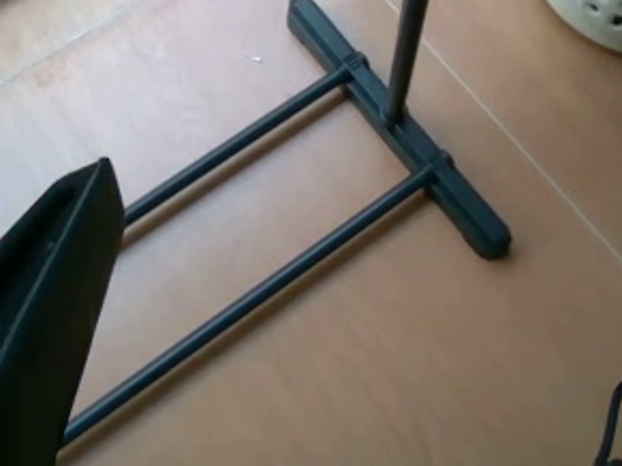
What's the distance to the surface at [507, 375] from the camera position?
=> Its depth is about 72.8 centimeters.
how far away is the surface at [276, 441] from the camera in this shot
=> It's 70.4 centimeters away.
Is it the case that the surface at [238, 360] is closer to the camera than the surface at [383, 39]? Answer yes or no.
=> yes
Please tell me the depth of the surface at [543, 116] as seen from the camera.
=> 82.0 centimeters from the camera.
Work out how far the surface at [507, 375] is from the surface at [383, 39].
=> roughly 42.3 centimeters
